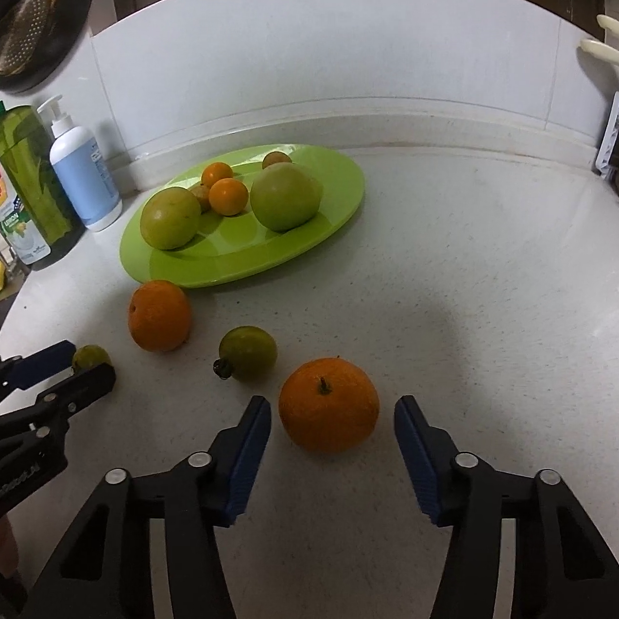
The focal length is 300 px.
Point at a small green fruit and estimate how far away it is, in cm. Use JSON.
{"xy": [248, 353], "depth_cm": 13.4}
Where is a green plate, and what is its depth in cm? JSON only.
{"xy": [328, 216], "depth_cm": 19.9}
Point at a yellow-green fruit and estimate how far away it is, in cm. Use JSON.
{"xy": [91, 357], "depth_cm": 13.7}
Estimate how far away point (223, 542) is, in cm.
10.1
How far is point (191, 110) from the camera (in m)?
0.260
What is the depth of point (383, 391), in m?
0.142
